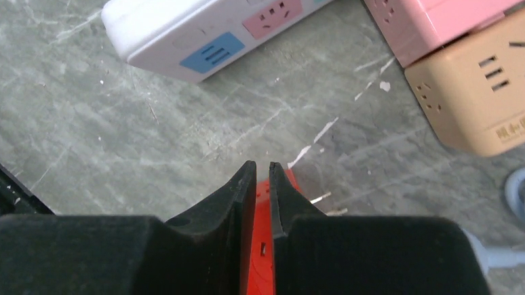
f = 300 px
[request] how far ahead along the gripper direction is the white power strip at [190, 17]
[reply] It's 40 millimetres.
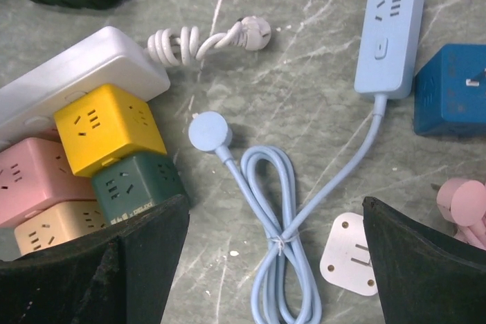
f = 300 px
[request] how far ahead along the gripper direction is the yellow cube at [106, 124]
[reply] It's 100 millimetres.
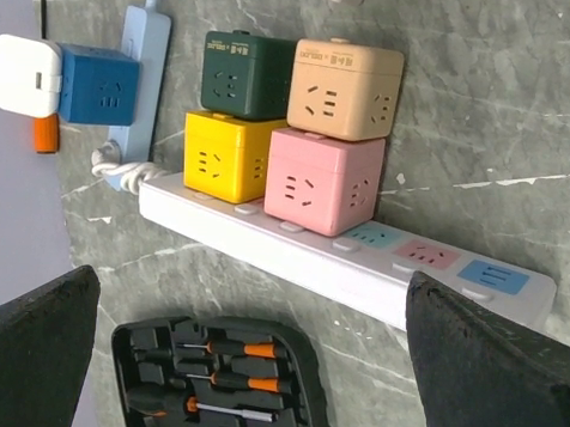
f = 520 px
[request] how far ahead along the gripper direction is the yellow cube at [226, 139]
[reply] It's 200 millimetres.
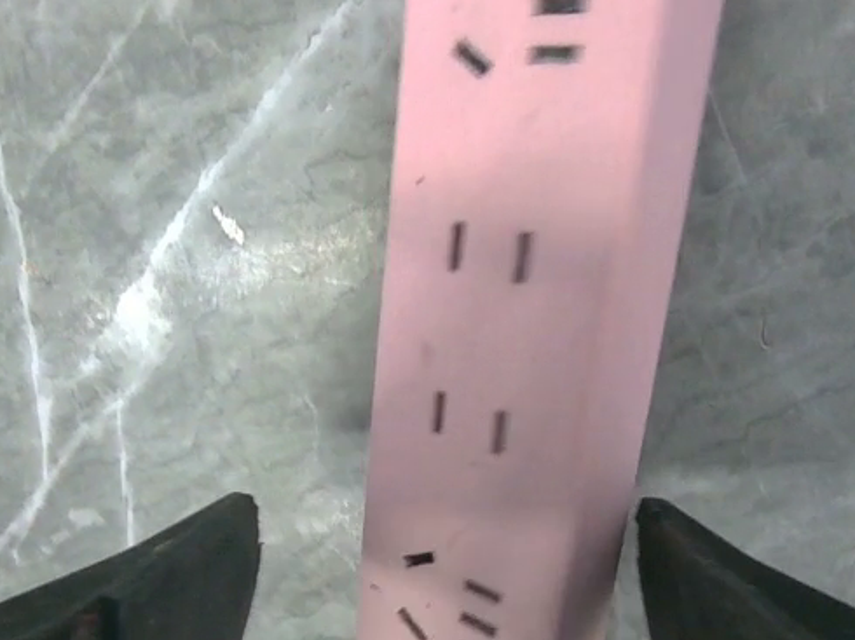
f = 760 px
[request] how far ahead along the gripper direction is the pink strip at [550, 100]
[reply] It's 17 millimetres.
